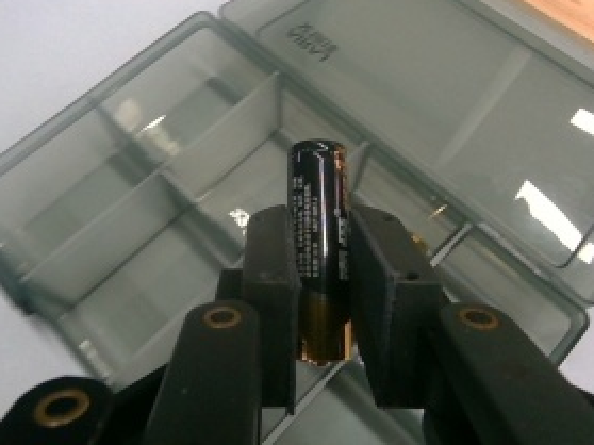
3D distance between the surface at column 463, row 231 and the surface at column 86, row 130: 15.9 cm
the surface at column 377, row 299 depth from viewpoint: 7.9 cm
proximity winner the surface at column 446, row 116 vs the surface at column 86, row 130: the surface at column 86, row 130
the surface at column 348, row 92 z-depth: 22.9 cm
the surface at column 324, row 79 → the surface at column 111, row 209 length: 12.3 cm
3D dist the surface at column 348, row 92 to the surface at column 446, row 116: 4.9 cm
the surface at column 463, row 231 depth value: 16.7 cm
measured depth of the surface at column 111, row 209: 16.6 cm
